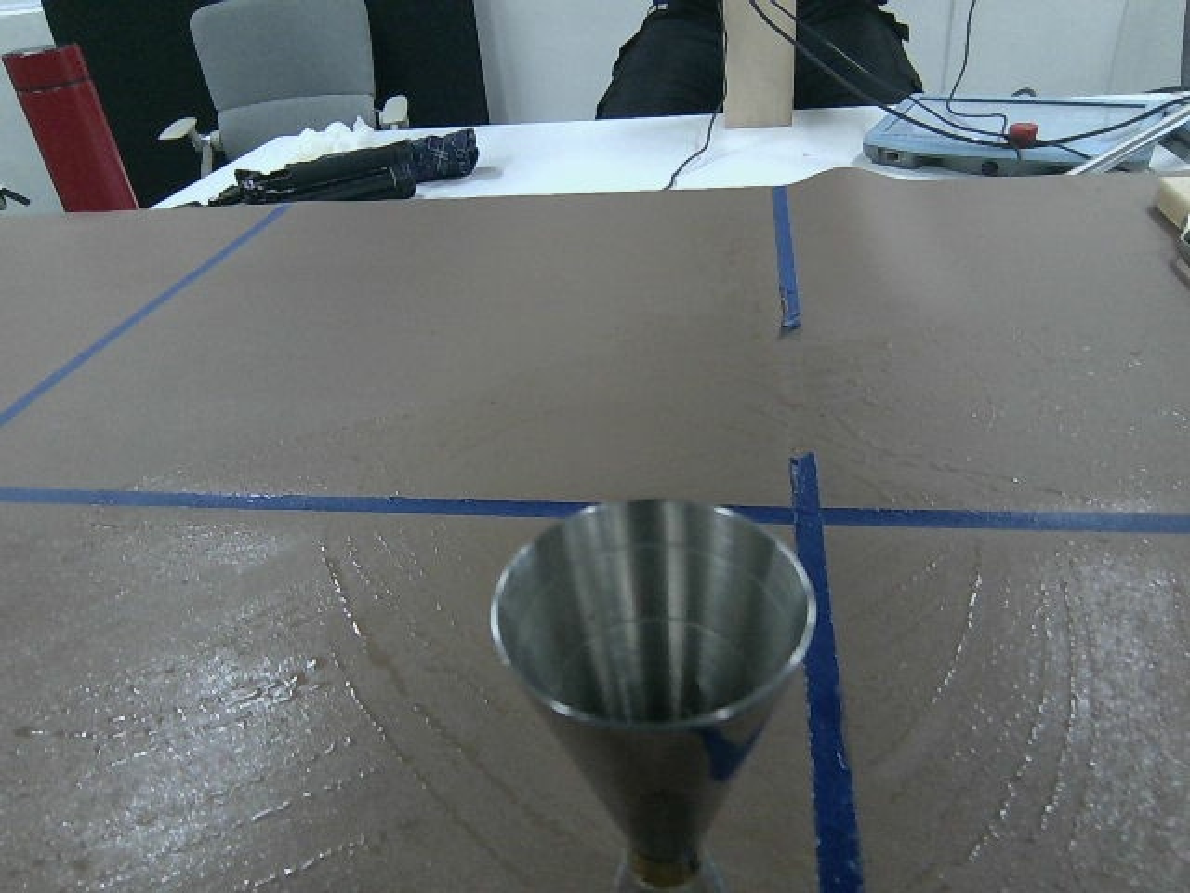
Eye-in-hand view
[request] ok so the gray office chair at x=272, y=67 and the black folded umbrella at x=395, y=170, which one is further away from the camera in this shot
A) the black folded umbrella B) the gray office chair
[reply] B
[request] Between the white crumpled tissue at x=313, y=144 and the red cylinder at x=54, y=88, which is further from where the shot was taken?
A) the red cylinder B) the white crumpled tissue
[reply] B
